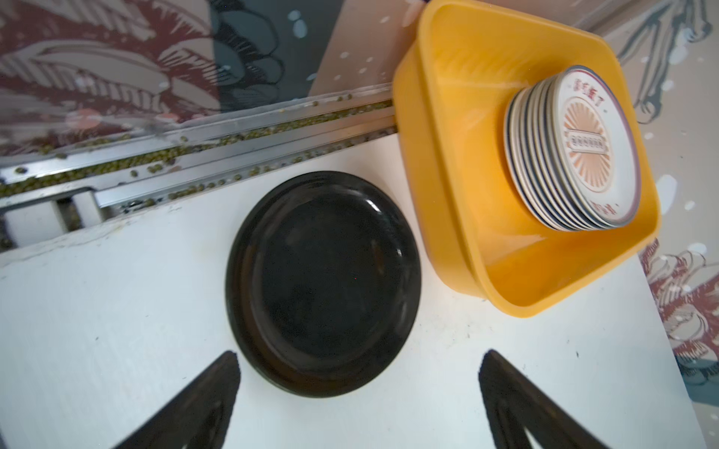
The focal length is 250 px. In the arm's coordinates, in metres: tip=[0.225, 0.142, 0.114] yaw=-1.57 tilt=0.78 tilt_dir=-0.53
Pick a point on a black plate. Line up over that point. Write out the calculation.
Black plate: at (325, 278)
Going straight down, the gripper lands at: (296, 320)
Error right in the image ≈ 0.021 m
Error up in the image ≈ 0.027 m
Image right, in the arm's axes = (cos(yaw), sin(yaw)) = (cos(-1.57), sin(-1.57)) = (0.001, -1.000)
Image up, in the arm's axes = (-sin(yaw), cos(yaw)) = (1.000, 0.001)
Move = error right · image right + error up · image up = 0.021 · (0.001, -1.000) + 0.027 · (1.000, 0.001) = (0.027, -0.021) m
Target = tip + move = (0.225, 0.142) + (0.027, -0.021) = (0.252, 0.121) m
Length of the move = √(0.027² + (-0.021)²) = 0.034 m
Lined up before moving (within 0.02 m)? 0.034 ≥ 0.02, so no
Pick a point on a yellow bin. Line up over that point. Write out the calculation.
Yellow bin: at (485, 50)
Going straight down, the gripper lands at: (296, 320)
Error right in the image ≈ 0.187 m
Error up in the image ≈ 0.250 m
Image right, in the arm's axes = (cos(yaw), sin(yaw)) = (cos(-1.57), sin(-1.57)) = (0.001, -1.000)
Image up, in the arm's axes = (-sin(yaw), cos(yaw)) = (1.000, 0.001)
Move = error right · image right + error up · image up = 0.187 · (0.001, -1.000) + 0.250 · (1.000, 0.001) = (0.250, -0.187) m
Target = tip + move = (0.225, 0.142) + (0.250, -0.187) = (0.475, -0.045) m
Length of the move = √(0.250² + (-0.187)²) = 0.312 m
Lined up before moving (within 0.02 m)? 0.312 ≥ 0.02, so no
